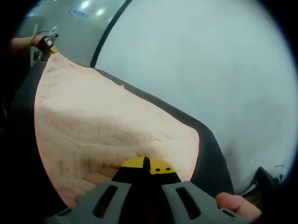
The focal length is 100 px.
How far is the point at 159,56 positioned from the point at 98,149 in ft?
2.243

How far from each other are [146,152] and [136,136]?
0.110ft

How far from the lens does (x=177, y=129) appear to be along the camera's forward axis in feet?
0.750

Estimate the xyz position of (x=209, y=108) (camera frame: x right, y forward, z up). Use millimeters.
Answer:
(373, 514, 20)

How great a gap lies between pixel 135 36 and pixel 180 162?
921mm

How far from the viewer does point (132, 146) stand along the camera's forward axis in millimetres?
129

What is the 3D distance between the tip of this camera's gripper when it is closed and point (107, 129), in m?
0.078

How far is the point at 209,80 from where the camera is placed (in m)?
0.492

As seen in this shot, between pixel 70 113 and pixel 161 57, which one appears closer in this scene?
pixel 70 113

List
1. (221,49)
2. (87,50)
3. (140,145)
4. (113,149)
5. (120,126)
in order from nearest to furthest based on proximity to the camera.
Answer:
1. (113,149)
2. (140,145)
3. (120,126)
4. (221,49)
5. (87,50)

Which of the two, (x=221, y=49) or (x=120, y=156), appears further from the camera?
(x=221, y=49)

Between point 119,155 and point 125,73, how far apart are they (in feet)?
2.511

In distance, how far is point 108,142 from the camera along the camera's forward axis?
4.63 inches

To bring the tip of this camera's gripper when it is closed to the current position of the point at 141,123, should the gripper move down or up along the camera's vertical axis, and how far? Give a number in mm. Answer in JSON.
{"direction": "up", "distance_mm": 32}

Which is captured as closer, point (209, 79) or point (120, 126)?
point (120, 126)

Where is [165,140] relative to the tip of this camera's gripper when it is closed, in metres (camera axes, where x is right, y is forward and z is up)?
(0.020, 0.046, 0.002)

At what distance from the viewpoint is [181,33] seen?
50.8 cm

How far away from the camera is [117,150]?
0.366ft

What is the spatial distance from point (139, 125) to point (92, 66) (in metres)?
1.122

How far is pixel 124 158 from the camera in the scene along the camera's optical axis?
0.343 feet

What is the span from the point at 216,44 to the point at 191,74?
12.05 inches

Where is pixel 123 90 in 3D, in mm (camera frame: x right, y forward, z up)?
(-94, 358, 81)

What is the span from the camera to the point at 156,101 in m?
0.536

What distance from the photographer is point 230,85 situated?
0.427 m

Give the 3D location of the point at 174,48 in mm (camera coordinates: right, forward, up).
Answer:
(181, 554, 432)

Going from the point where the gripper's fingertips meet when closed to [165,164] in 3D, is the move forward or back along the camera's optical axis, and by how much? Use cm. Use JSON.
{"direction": "back", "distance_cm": 3.7}

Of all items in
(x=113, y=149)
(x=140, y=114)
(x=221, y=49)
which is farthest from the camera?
(x=221, y=49)
